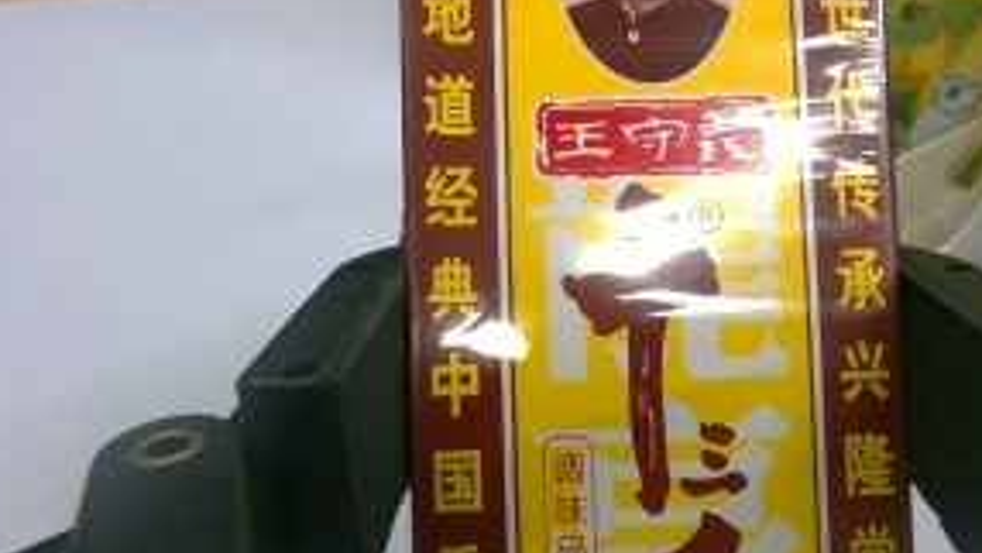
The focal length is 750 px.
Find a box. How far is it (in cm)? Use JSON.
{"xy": [664, 551], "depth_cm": 7.9}
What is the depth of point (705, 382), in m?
0.08
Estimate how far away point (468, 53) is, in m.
0.08
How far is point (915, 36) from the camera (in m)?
0.26
